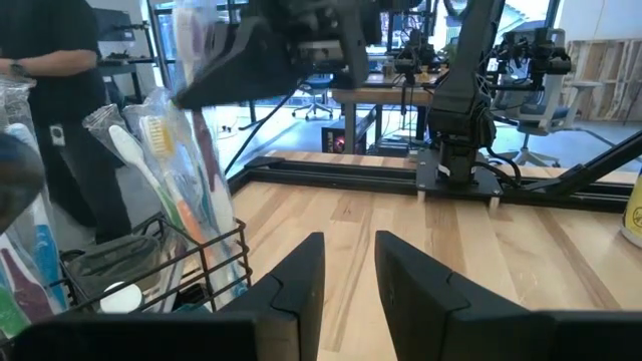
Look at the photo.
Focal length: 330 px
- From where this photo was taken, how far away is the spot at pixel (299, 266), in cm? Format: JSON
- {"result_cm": 7.8}
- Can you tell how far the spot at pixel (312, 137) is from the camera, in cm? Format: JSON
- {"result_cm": 396.6}
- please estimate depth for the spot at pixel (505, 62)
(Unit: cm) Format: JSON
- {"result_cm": 225.9}
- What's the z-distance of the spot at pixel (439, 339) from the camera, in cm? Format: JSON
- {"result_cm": 6.3}
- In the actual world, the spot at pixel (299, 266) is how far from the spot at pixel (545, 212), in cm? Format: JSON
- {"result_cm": 51.2}
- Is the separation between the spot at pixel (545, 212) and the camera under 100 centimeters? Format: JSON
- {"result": true}
